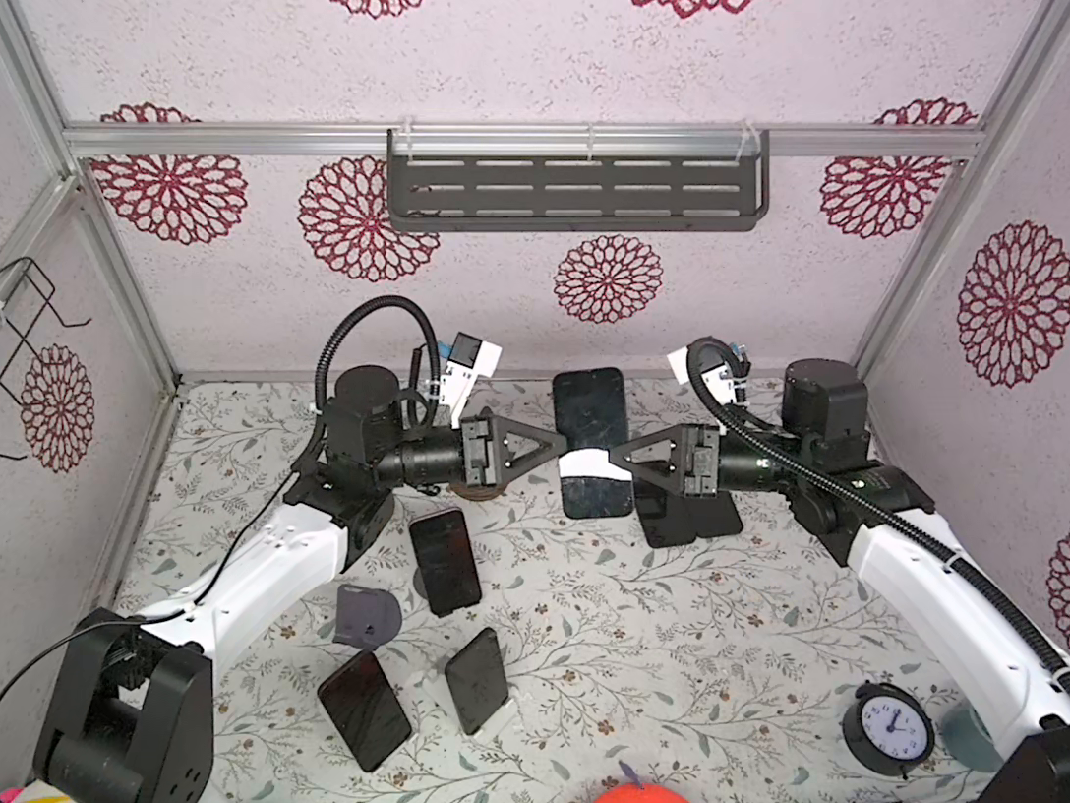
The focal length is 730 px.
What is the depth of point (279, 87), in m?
0.907
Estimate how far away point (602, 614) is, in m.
0.964
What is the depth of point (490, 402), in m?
1.207
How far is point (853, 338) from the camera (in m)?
1.234
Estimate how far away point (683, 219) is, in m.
0.959
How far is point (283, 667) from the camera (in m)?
0.918
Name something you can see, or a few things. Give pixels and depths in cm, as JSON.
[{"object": "phone on middle grey stand", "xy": [445, 557], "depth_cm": 90.5}, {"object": "grey phone stand", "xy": [367, 618], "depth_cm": 90.6}, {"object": "front-left phone on white stand", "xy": [374, 721], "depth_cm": 98.1}, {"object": "front-right phone on white stand", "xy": [476, 679], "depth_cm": 93.2}, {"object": "black alarm clock", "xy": [885, 730], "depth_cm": 83.8}]
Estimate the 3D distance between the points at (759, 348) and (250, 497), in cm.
87.3
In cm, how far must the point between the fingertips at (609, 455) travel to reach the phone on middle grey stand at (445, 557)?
28.4
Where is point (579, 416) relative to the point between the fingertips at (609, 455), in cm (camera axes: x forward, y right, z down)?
0.5, -2.8, -3.8
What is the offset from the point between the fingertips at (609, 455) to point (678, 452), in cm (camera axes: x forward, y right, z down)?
-3.4, 5.9, -0.3
